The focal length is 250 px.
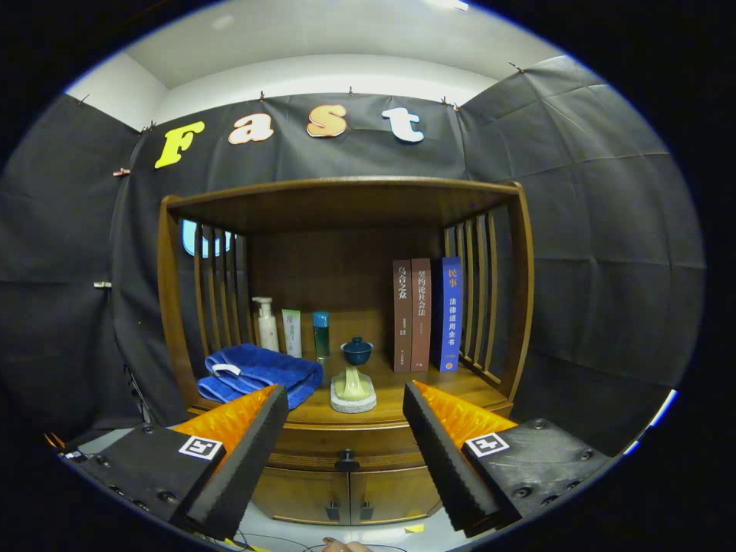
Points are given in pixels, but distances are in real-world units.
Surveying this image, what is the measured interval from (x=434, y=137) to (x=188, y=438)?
149.3 centimetres

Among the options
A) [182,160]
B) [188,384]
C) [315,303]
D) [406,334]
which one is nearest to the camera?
[188,384]

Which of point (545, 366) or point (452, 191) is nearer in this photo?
point (452, 191)

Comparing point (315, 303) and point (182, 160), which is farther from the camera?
point (182, 160)

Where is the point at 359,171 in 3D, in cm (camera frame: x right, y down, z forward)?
(-2.7, -54.5, 104.9)

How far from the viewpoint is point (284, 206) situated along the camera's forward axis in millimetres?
380

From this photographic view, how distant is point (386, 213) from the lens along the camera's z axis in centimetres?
48.5

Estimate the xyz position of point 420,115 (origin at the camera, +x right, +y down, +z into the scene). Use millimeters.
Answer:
(336, -1084, 1163)

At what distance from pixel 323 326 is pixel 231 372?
0.247 meters

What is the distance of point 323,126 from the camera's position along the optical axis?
1.072 meters

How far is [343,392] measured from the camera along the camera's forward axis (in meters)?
0.356

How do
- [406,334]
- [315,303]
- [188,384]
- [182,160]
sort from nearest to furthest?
[188,384] < [406,334] < [315,303] < [182,160]

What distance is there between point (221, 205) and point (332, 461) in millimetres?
488

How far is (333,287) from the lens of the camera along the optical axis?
648mm

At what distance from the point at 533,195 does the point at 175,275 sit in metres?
1.144

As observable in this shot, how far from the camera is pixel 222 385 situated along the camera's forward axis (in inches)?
12.74

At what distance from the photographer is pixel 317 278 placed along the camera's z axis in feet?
2.125

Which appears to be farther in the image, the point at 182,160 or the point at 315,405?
the point at 182,160

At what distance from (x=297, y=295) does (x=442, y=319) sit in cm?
37.6

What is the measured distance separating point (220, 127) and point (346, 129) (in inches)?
28.61

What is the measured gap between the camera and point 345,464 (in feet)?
0.837

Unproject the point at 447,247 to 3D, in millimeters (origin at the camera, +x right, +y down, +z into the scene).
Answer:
(213, -89, 646)

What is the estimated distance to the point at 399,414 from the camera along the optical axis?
32.6 cm
